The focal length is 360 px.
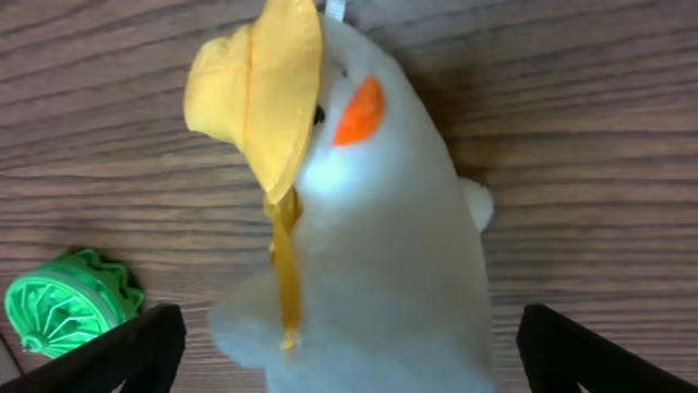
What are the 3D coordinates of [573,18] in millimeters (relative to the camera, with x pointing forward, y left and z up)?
(110, -71, 56)

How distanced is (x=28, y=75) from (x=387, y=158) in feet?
0.507

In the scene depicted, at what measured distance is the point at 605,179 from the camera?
12.7 centimetres

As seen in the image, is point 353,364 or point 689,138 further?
point 689,138

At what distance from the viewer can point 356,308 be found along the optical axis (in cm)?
8.1

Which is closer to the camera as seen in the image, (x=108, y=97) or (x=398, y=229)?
(x=398, y=229)

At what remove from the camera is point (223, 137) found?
8.8cm

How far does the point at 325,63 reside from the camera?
0.079 meters

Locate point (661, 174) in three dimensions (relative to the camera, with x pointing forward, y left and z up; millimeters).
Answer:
(124, -112, 7)

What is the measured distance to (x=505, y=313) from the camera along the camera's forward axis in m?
0.154

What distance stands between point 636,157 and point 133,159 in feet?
0.638

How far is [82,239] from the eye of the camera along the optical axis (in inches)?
6.69

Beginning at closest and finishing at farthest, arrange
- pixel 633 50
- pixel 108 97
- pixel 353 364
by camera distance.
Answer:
pixel 353 364 → pixel 633 50 → pixel 108 97

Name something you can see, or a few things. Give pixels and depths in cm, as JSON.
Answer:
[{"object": "plush duck", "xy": [371, 197], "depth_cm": 8.5}]

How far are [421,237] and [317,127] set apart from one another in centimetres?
3.6

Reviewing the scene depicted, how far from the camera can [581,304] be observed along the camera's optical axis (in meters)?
0.147

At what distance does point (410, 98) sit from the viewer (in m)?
0.095

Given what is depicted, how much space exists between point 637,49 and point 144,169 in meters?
0.186
